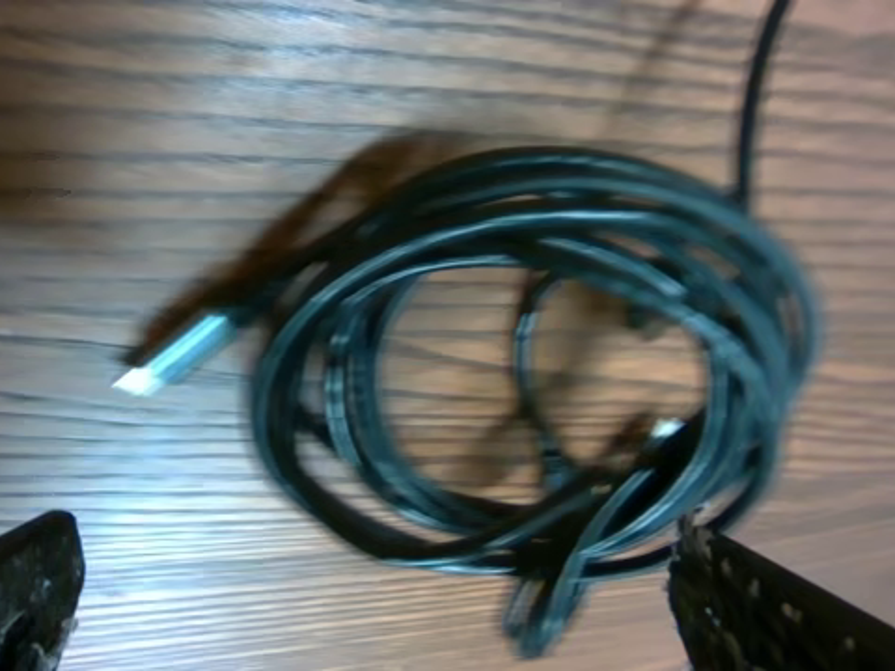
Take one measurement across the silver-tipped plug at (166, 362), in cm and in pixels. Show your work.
Physical span ≈ 3.1 cm
Opposite edges: (125, 392), (231, 316)
Span in pixels = √((231 − 125)² + (392 − 316)²) = 130 px
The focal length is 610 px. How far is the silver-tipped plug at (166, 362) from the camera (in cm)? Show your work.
Depth = focal length × physical span / span in pixels = 610 × 3.1 / 130 = 14.5 cm
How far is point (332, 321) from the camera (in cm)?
13.9
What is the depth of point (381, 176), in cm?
13.8
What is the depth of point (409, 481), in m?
0.167
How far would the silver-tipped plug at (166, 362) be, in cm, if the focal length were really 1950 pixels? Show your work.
Depth = focal length × physical span / span in pixels = 1950 × 3.1 / 130 = 46.5 cm
